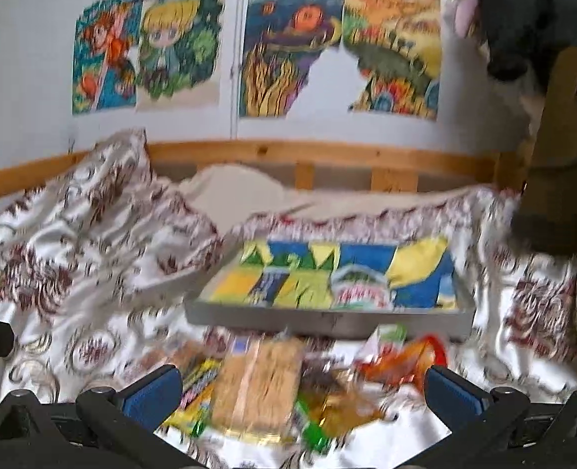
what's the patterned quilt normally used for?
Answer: keeping warm in bed
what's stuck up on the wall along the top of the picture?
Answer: colourful cartoon-style pictures
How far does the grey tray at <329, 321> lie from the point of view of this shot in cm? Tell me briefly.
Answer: 41.8 centimeters from the camera.
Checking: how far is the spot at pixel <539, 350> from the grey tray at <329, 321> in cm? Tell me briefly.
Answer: Approximately 27.4 centimeters.
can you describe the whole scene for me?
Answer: a gripper is reaching toward a few snack-like packets lying on a patterned white quilt. behind them is a grey tray with a colourful inside, and further back there's a wooden rail against a pale wall. bright cartoon-style pictures hang above it.
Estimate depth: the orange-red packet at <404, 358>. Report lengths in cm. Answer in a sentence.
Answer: The orange-red packet at <404, 358> sits about 32.7 centimeters away.
